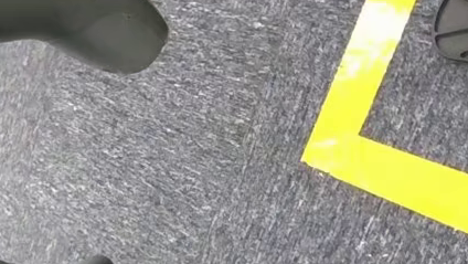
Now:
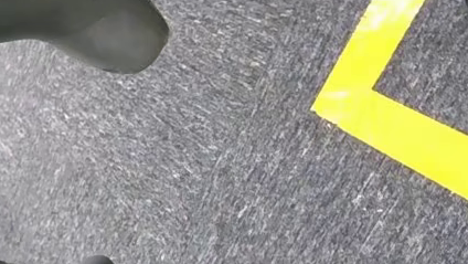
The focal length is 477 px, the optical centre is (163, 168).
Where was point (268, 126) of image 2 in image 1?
[260, 181]
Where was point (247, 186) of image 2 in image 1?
[247, 243]
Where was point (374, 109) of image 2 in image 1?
[364, 154]
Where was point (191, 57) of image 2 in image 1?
[175, 121]
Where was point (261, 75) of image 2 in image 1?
[246, 131]
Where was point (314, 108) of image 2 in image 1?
[303, 159]
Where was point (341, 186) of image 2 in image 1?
[342, 234]
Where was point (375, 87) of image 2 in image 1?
[362, 133]
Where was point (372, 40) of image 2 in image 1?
[351, 87]
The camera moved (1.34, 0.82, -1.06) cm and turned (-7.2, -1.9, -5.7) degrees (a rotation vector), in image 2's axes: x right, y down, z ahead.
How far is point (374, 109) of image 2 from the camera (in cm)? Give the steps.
Match in image 1: (364, 154)
Lens distortion: small
With the camera's turn undone = (364, 154) rotated by (7.2, 1.9, 5.7) degrees = (388, 114)
Shift in x = 388 - 374 = 14 px
Pixels from centre = 388 - 163 = 225 px
Depth = (focal length * move right - pixels from centre * move ahead) / shift = (477 * 1.34 - 225 * (-1.06)) / 14 = (639.18 - (-238.5)) / 14 = 877.68 / 14 = 62.7 cm
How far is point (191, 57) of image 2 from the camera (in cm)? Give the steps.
Match in image 1: (175, 121)
Lens distortion: small
With the camera's turn undone = (175, 121) rotated by (7.2, 1.9, 5.7) degrees = (199, 62)
Shift in x = 199 - 191 = 8 px, too small to triangulate
Depth: about 85.1 cm
